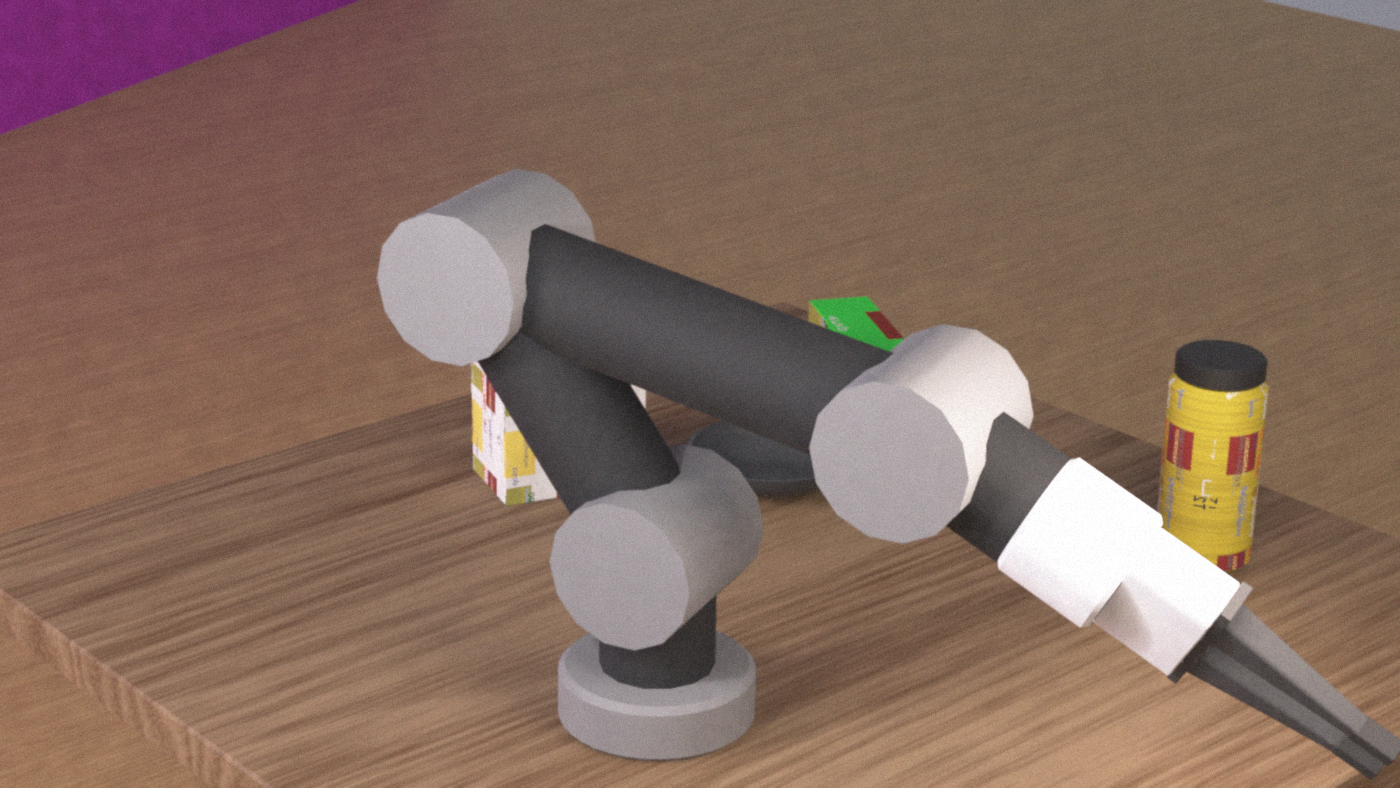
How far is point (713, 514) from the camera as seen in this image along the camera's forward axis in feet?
4.545

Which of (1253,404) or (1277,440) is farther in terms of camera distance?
(1277,440)

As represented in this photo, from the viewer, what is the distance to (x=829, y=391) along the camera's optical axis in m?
1.284

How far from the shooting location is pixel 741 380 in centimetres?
130.3

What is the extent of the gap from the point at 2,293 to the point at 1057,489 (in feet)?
11.393

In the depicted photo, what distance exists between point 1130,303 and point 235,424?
1.607m

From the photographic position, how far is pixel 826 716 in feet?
4.758

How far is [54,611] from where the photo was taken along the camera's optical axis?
1.558 meters

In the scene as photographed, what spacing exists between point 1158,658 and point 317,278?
11.106 feet

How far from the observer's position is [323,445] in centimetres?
180.6

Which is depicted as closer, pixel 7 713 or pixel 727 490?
pixel 727 490

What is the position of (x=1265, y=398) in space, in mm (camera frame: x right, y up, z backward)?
(359, -3, -1593)

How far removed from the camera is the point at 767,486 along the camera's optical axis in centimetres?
169.6

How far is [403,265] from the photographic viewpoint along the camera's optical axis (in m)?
1.365

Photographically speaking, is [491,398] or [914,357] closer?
[914,357]

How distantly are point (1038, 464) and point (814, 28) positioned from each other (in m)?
5.159

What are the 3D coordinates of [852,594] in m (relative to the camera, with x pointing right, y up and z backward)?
(0.097, -0.128, -1.597)
